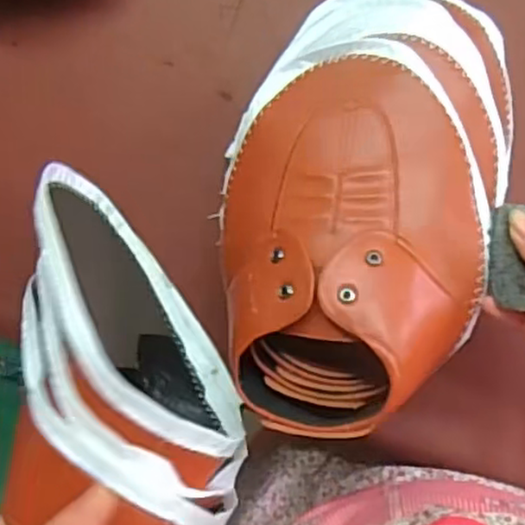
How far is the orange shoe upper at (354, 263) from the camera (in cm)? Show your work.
Opposite edges: (357, 39), (357, 436)
True span ~ 25.4 cm
Apparent span = 436 - 39 = 397 px
Focal length ~ 690 px
Depth = focal length * true span / apparent span = 690 * 25.4 / 397 = 44.1 cm
